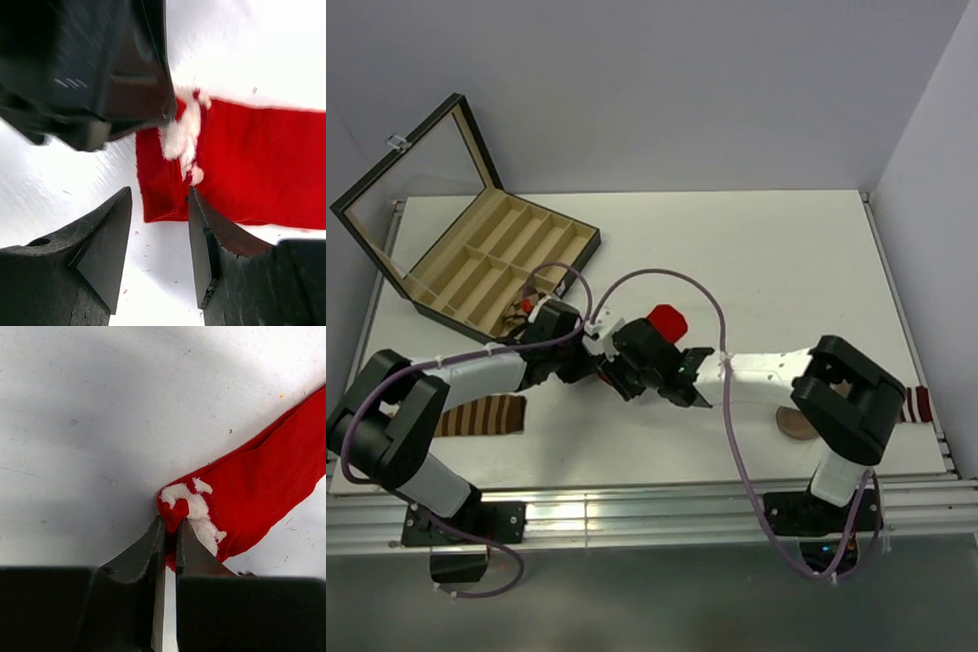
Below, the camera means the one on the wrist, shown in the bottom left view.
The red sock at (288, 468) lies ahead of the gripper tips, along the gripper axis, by 5 cm.
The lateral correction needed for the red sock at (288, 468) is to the right.
